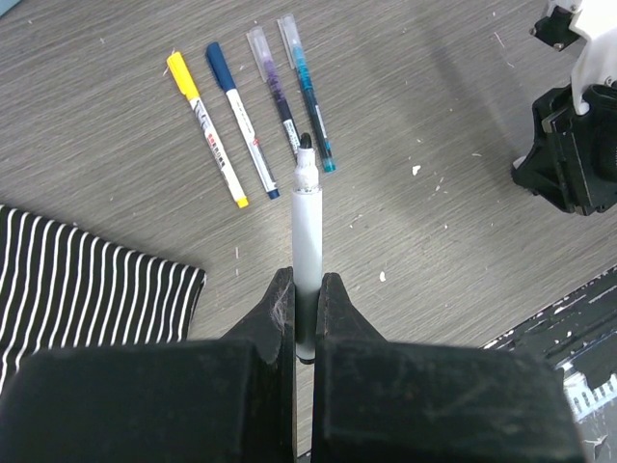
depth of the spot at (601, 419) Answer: That's 0.401m.
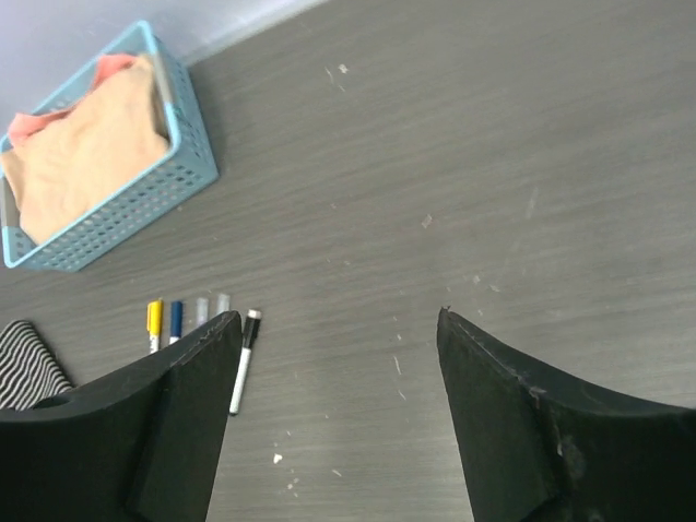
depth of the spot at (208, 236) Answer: That's 0.510m.
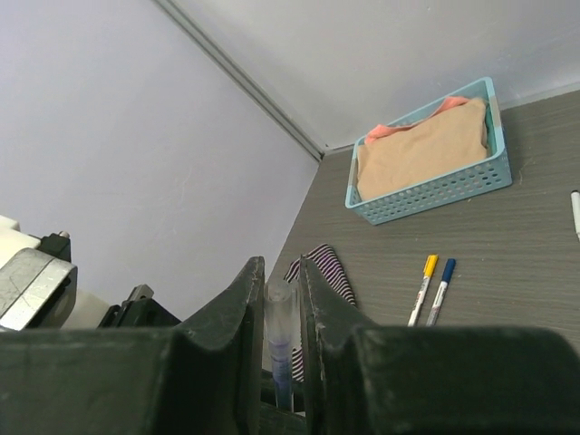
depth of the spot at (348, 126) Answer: That's 0.957m.
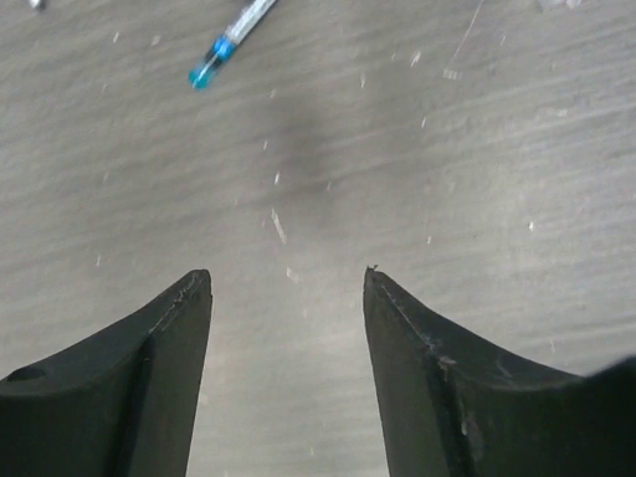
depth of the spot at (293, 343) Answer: That's 0.266m.
